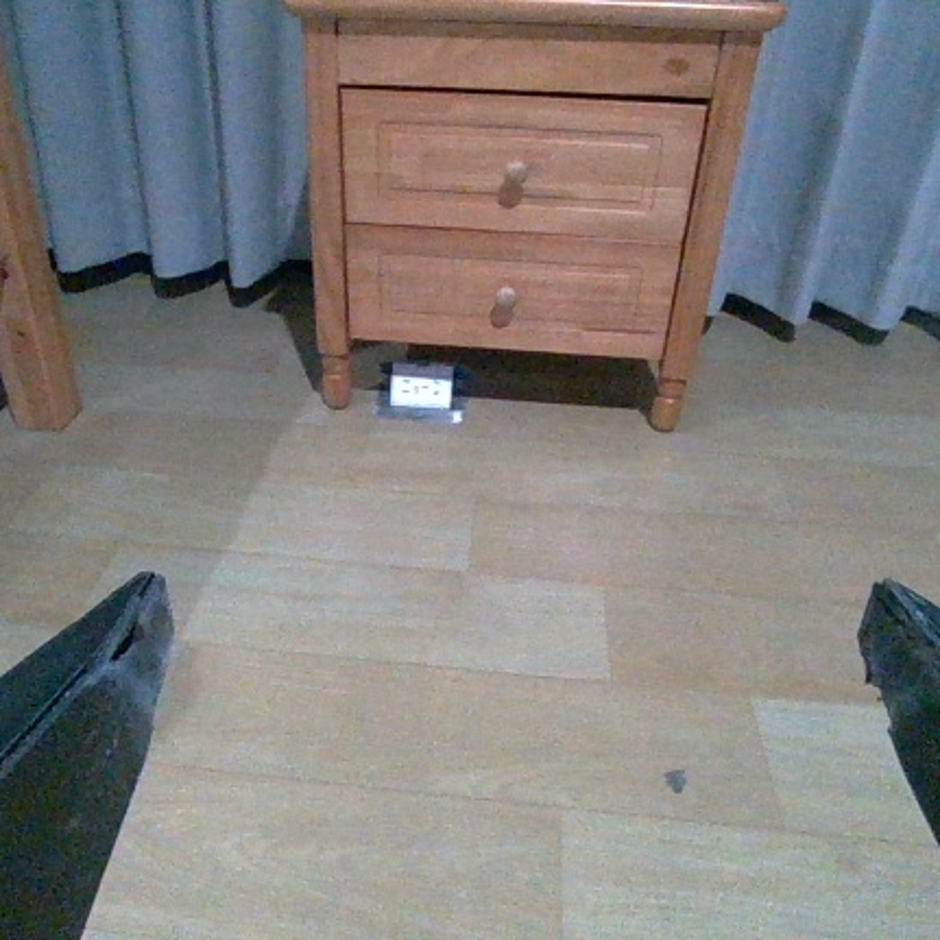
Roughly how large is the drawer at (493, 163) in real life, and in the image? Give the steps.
True span ≈ 36.9 cm
Opposite edges: (344, 156), (695, 174)
Apparent span = √((695 − 344)² + (174 − 156)²) = 351 px
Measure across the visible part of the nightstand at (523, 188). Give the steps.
True span ≈ 44.3 cm
Opposite edges: (309, 174), (727, 202)
Apparent span = √((727 − 309)² + (202 − 174)²) = 419 px
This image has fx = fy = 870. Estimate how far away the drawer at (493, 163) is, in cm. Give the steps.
Distance = focal length × true span / apparent span = 870 × 36.9 / 351 = 91.5 cm
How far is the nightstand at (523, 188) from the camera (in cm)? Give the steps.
Distance = focal length × true span / apparent span = 870 × 44.3 / 419 = 92.0 cm
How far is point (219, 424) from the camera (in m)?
1.100
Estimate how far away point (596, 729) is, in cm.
71.7
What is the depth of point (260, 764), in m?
0.677
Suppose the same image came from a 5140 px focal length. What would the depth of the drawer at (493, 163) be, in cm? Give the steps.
Distance = focal length × true span / apparent span = 5140 × 36.9 / 351 = 540.4 cm
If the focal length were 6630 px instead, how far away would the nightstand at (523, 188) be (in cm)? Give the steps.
Distance = focal length × true span / apparent span = 6630 × 44.3 / 419 = 701.0 cm
